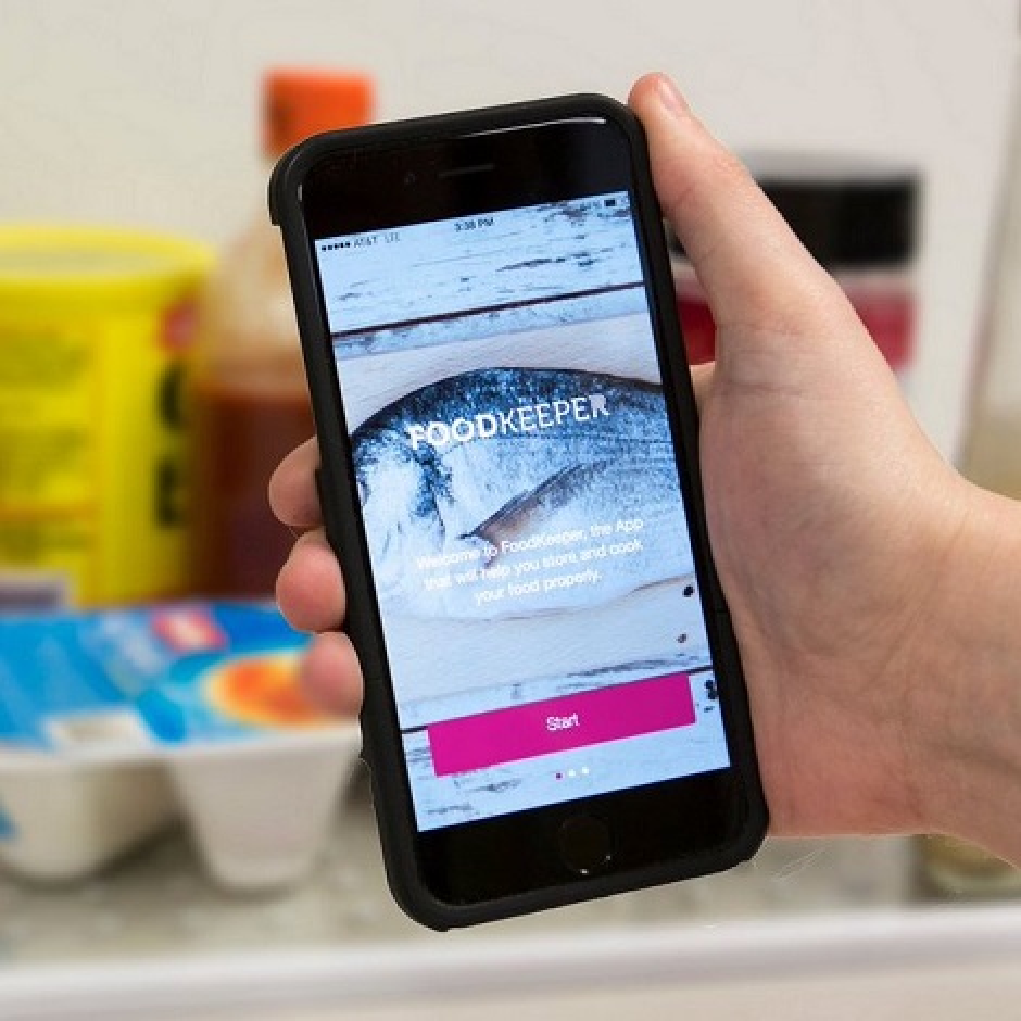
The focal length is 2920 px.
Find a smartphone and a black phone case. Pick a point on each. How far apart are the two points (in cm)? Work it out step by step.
Smartphone: at (518, 507), depth ~ 53.5 cm
Black phone case: at (355, 539), depth ~ 53.0 cm
Offset in the image plane ~ 3.0 cm
Depth offset = 53.5 - 53.0 = 0.5 cm
Straight-line distance = sqrt(offset in the image plane**2 + depth offset**2) = sqrt(3.0**2 + 0.5**2) = 3.0 cm
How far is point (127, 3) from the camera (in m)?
0.68
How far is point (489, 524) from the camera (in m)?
0.53
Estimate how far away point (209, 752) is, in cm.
64.6
